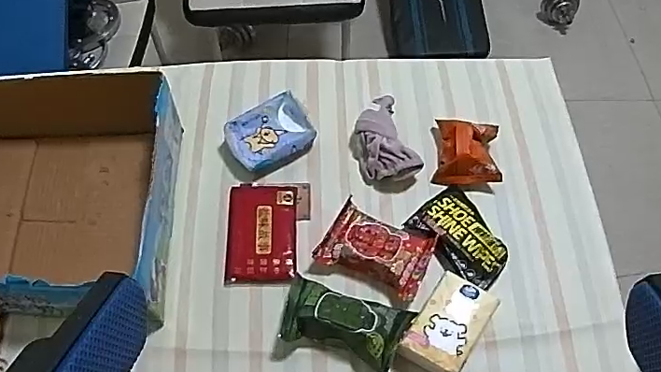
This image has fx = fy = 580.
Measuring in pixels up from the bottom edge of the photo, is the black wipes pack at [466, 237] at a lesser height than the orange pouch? Yes
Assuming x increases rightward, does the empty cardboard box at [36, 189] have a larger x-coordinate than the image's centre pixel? No
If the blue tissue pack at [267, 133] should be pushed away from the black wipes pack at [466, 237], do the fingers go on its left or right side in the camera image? Right
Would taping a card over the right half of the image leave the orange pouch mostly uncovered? No
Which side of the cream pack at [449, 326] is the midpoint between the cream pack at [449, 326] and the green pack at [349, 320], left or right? Left
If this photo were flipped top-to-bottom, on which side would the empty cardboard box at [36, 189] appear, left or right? Left
